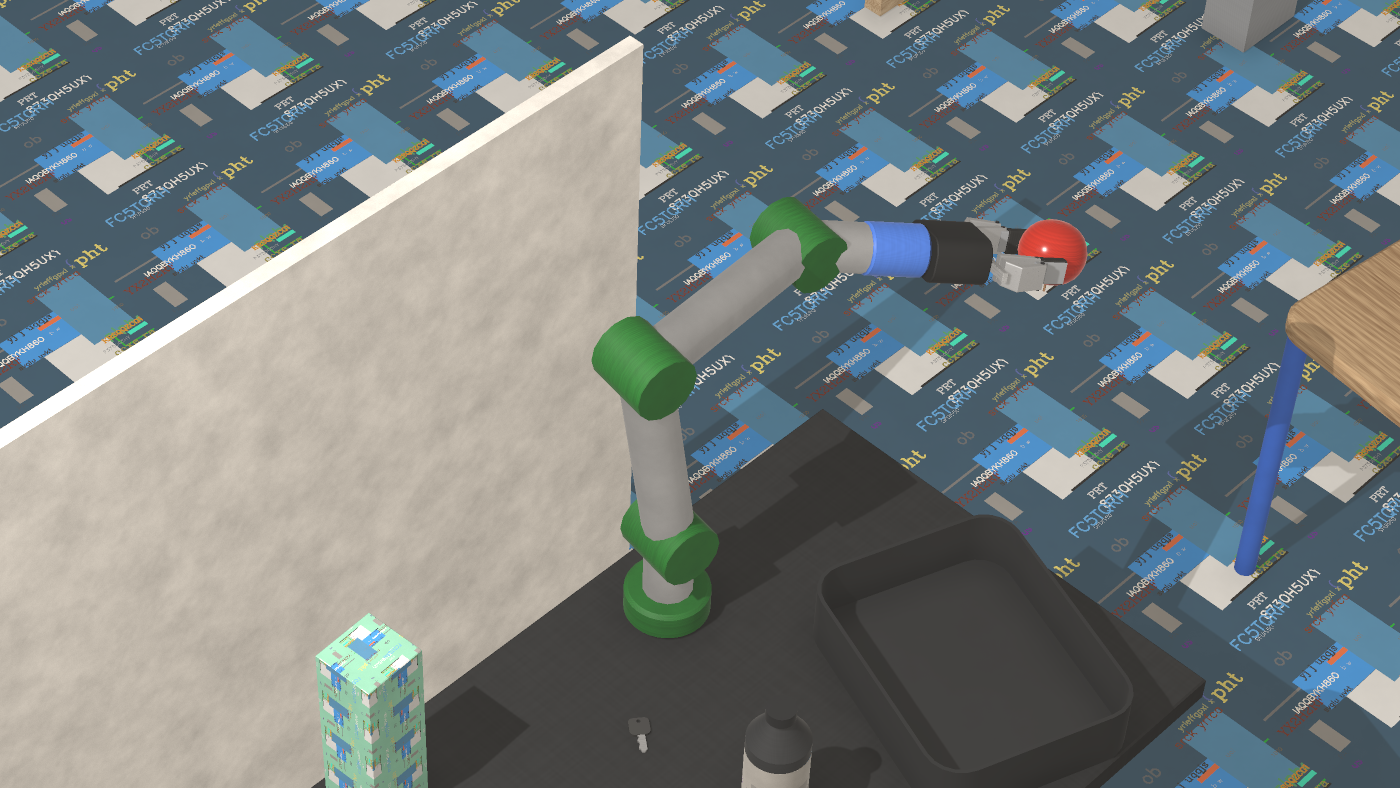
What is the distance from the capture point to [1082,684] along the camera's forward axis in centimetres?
324.4

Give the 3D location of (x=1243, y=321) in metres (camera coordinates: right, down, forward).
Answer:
(0.769, -0.103, 4.594)

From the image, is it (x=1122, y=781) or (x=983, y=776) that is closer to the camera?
(x=983, y=776)

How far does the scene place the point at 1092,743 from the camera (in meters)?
3.15

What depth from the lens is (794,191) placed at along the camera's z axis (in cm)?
475.1

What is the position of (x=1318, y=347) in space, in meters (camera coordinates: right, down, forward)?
(0.745, -0.056, 3.912)

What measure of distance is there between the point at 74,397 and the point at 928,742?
890mm

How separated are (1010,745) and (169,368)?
89.6 cm

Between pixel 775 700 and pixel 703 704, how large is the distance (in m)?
0.20

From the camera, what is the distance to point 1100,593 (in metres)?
4.23

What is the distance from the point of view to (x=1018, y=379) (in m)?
4.50

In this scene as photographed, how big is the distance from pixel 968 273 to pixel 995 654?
385 millimetres

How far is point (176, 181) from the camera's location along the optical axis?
15.487 feet

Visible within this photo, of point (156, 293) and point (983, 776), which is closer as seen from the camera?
point (983, 776)

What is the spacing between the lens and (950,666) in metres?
3.25

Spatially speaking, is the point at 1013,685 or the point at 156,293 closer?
the point at 1013,685

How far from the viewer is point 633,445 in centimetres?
308.1

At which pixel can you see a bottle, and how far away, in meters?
(777, 747), 3.032 meters
